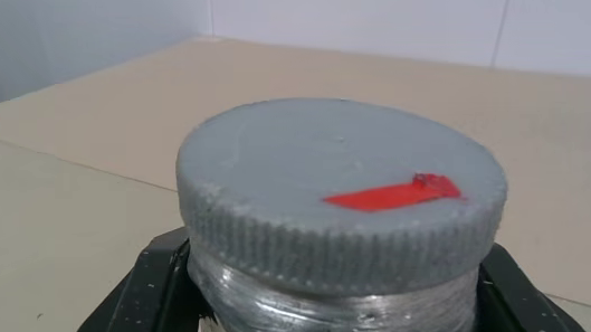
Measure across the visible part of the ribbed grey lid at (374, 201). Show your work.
Actual size ~ 4.5 cm
Opposite edges: (178, 179), (500, 216)
Size in pixels = sqrt((500 - 178)**2 + (216 - 179)**2) = 324 px
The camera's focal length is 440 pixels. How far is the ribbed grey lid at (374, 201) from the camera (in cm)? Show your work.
Distance = focal length * actual size / size in pixels = 440 * 4.5 / 324 = 6.1 cm
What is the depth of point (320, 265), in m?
0.055
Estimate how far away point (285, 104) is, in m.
0.085
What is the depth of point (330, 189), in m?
0.060
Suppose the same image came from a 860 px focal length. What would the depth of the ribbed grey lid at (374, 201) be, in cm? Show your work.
Distance = focal length * actual size / size in pixels = 860 * 4.5 / 324 = 11.9 cm
